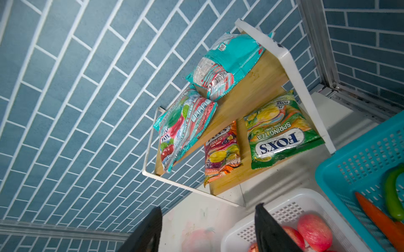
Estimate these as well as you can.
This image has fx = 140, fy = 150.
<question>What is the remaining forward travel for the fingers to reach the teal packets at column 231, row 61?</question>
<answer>7.9 in</answer>
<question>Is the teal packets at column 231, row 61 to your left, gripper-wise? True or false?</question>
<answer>false</answer>
